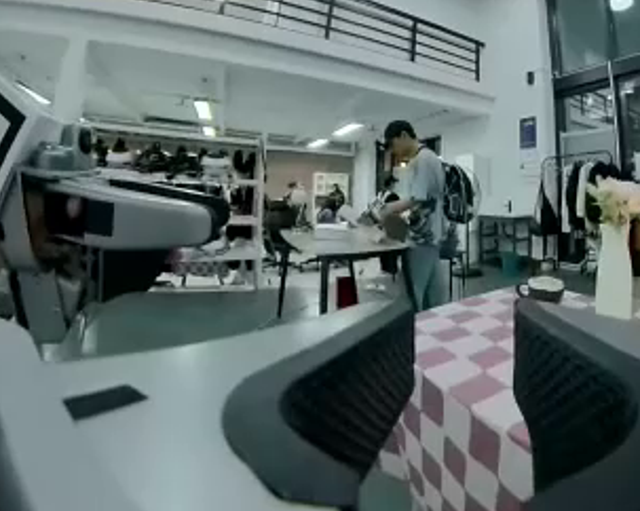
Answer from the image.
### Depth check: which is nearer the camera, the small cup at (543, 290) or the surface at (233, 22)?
the small cup at (543, 290)

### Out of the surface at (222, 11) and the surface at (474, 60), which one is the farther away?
the surface at (474, 60)

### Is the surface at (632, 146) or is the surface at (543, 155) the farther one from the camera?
The more distant is the surface at (543, 155).

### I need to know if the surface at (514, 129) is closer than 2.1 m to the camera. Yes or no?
no

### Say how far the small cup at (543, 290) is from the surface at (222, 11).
3.70 m or so.

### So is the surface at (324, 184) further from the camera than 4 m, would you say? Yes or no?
yes

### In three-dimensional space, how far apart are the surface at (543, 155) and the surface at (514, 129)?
Around 0.60 m, point to point.

